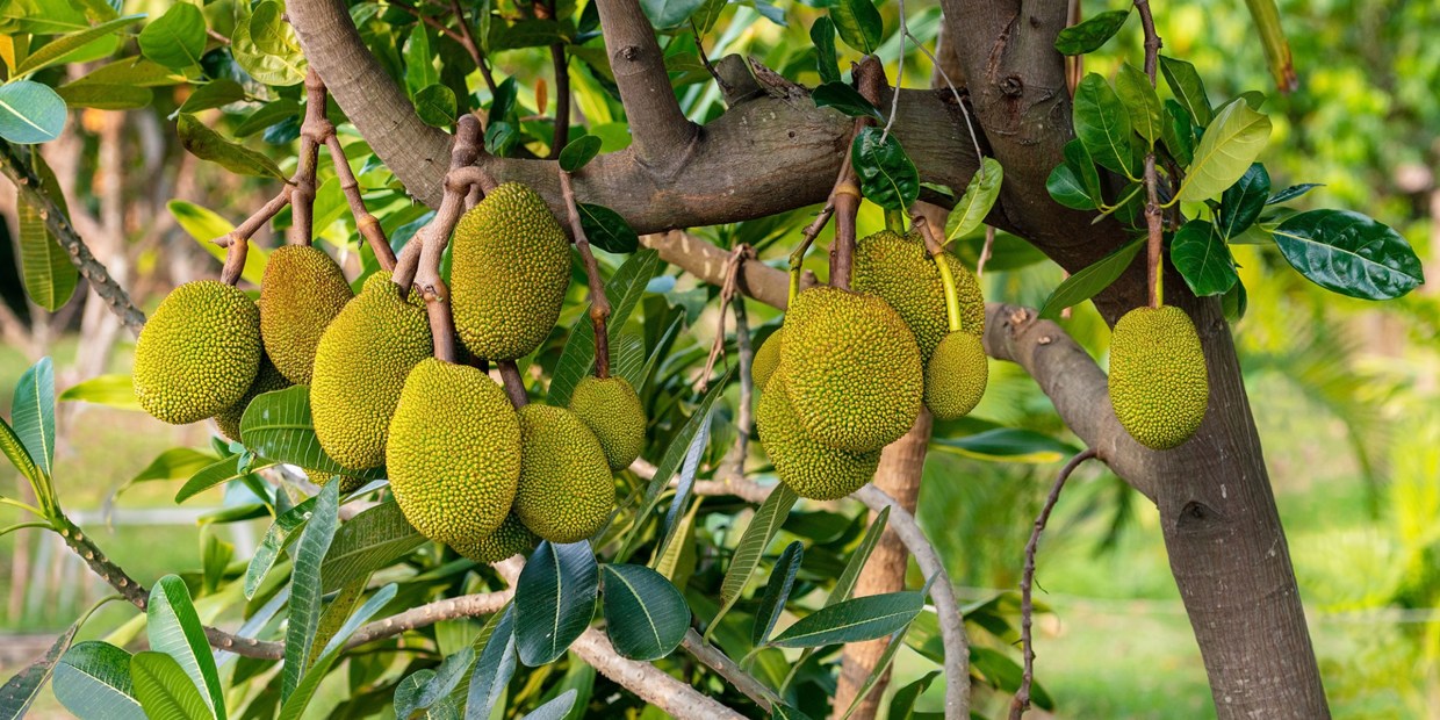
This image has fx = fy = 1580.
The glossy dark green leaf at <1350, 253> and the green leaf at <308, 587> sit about 174 centimeters from each other.
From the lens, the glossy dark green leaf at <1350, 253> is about 253 centimeters away.
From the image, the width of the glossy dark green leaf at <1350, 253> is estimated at 13 centimeters.
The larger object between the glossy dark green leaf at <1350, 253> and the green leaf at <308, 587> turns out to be the green leaf.
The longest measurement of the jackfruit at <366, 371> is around 29 centimeters.
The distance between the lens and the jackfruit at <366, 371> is 232 centimeters.
